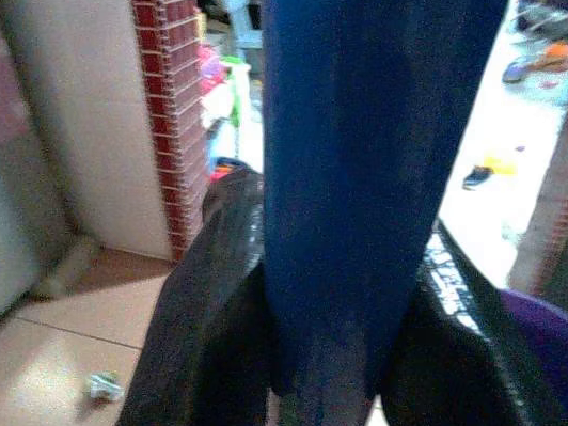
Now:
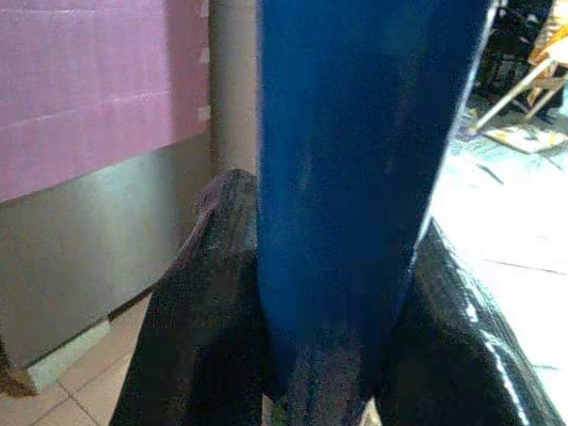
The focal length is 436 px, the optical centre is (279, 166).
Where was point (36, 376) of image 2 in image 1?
out of view
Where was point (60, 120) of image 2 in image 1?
out of view
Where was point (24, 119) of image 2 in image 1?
out of view
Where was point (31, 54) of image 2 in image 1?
out of view
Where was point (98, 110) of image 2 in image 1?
out of view
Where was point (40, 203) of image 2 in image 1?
out of view
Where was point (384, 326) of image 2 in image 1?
on the gripper
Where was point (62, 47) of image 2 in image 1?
out of view
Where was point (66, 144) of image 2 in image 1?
out of view
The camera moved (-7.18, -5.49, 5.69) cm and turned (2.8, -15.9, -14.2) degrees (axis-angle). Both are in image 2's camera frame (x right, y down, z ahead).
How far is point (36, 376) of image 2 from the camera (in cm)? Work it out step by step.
Match in image 1: out of view, so can't triangulate
Depth by eye ≈ 89.2 cm
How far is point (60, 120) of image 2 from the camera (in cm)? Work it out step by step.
Match in image 1: out of view, so can't triangulate
Depth by eye ≈ 76.2 cm
